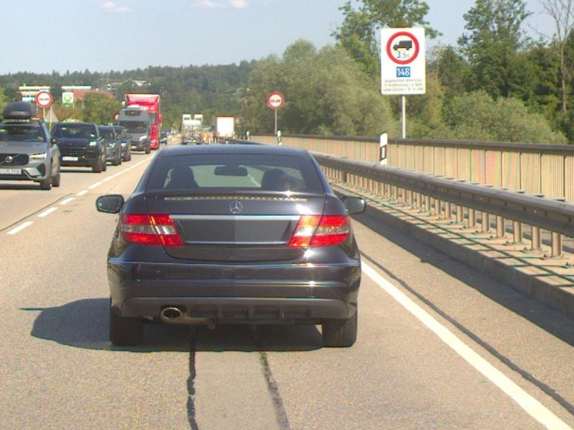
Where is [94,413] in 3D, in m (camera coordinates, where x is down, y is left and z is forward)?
(1.04, 1.01, 11.61)

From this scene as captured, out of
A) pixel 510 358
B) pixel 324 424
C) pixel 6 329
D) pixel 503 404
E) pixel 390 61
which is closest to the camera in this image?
pixel 324 424

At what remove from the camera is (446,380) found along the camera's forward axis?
13.1 metres

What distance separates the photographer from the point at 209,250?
13660 millimetres

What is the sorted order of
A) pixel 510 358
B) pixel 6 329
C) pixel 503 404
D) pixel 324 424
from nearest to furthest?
1. pixel 324 424
2. pixel 503 404
3. pixel 510 358
4. pixel 6 329

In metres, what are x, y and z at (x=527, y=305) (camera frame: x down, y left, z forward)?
(0.76, -2.01, 18.48)

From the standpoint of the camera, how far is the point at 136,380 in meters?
13.0

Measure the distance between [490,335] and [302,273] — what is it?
8.89ft

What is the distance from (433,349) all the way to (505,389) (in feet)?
7.09

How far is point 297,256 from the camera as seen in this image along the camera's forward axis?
13.9m

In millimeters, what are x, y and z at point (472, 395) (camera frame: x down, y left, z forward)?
(1016, -1048, 12490)

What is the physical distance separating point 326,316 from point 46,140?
127ft

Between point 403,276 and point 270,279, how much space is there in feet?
26.7

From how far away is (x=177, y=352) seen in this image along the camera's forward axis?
48.0 ft

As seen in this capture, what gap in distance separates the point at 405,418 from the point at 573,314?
20.7 ft

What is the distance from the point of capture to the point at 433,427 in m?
11.1

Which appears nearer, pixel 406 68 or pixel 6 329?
pixel 6 329

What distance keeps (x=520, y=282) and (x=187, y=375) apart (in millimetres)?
7979

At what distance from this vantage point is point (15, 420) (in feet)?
36.8

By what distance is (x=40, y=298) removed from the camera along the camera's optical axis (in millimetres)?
18768

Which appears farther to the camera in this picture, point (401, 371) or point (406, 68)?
point (406, 68)

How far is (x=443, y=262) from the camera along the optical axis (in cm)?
2424

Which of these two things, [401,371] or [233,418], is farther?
[401,371]
